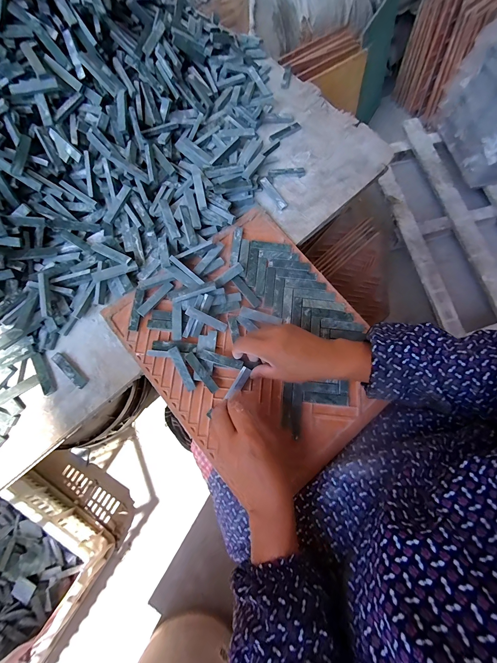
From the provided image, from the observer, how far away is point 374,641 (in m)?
0.199

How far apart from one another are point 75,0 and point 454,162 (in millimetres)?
1126

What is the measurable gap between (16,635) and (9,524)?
0.675 feet

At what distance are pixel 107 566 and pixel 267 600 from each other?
64.9cm

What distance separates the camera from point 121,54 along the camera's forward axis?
1.446 feet

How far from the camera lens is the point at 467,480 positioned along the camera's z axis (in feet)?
0.756

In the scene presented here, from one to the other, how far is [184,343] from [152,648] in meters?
0.651

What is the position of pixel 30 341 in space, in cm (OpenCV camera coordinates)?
(-30.3, 1.4, 38.9)

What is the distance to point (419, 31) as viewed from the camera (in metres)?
0.947

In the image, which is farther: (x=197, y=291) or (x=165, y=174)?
(x=165, y=174)

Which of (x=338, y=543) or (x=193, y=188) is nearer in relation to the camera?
(x=338, y=543)

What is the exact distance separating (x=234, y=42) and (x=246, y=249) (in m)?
0.429

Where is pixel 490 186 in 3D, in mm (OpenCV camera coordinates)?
(821, -489, 950)

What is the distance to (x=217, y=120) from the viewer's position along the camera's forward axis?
0.490 meters

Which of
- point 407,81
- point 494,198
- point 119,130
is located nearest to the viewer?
point 119,130

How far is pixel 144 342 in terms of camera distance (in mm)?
401

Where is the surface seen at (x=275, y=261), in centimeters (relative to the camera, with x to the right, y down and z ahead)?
(4.2, -10.7, 43.2)

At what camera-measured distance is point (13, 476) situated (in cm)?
35.1

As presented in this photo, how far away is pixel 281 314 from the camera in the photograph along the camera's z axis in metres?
0.414

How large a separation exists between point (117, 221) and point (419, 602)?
523 millimetres

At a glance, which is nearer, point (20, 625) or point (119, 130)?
point (119, 130)

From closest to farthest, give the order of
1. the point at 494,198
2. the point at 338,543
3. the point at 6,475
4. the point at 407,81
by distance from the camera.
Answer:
the point at 338,543, the point at 6,475, the point at 494,198, the point at 407,81

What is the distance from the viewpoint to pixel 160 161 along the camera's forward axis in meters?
0.445
